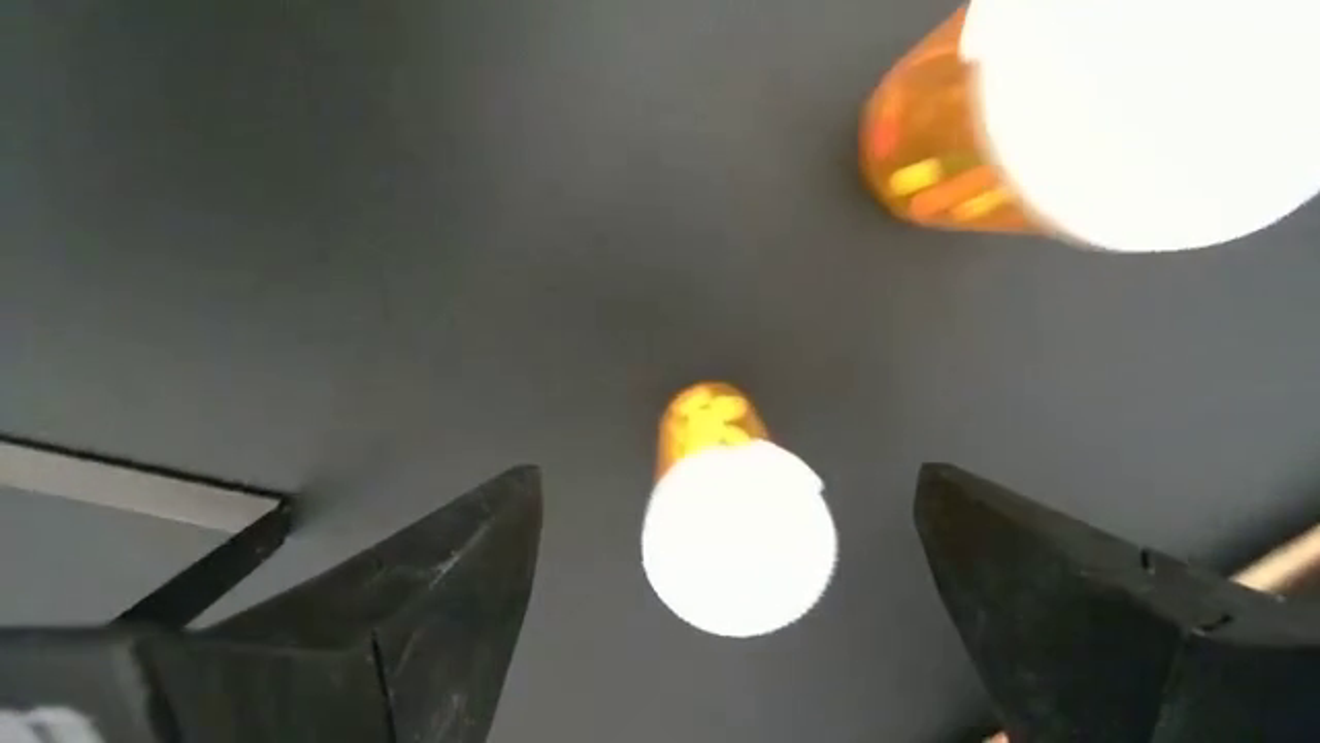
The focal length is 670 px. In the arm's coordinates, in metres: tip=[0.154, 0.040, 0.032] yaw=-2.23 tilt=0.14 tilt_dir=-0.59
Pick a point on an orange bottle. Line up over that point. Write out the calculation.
Orange bottle: pixel (733, 506)
Spot straight below the gripper: (727, 486)
Error right in the picture ≈ -0.001 m
Error up in the picture ≈ 0.004 m
Picture right, in the arm's axes = (cos(yaw), sin(yaw)) = (cos(-2.23), sin(-2.23)) = (-0.612, -0.790)
Picture up, in the arm's axes = (-sin(yaw), cos(yaw)) = (0.790, -0.612)
Move = error right × picture right + error up × picture up = -0.001 × (-0.612, -0.790) + 0.004 × (0.790, -0.612) = (0.004, -0.002) m
Goal = tip + move = (0.154, 0.040) + (0.004, -0.002) = (0.158, 0.038) m
Length of the move = √(0.004² + (-0.002)²) = 0.004 m
Lined up already (within 0.02 m)? 0.004 < 0.02, so yes
